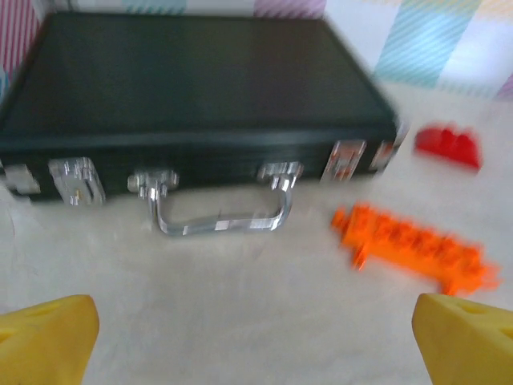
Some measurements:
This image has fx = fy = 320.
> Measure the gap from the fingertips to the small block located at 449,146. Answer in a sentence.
The straight-line distance between the gripper tips and the small block located at 449,146 is 30.0 cm.
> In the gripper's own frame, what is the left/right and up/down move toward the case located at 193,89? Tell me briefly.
Go 4.4 cm left and 3.9 cm up.
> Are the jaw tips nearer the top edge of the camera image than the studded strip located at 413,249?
No.
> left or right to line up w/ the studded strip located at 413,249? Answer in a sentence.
The studded strip located at 413,249 is positioned to the gripper's right.
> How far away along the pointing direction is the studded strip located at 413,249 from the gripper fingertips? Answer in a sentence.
Moving straight along its axis, the tool tip reaches the level of the studded strip located at 413,249 after 11.5 cm.
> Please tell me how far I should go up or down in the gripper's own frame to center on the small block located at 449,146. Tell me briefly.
Go 2.1 cm down.
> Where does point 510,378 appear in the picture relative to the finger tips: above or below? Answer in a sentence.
In the picture, point 510,378 is below the finger tips.
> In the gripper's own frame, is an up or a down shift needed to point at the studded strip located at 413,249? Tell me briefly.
Shift down.
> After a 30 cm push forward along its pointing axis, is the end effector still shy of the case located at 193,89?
no
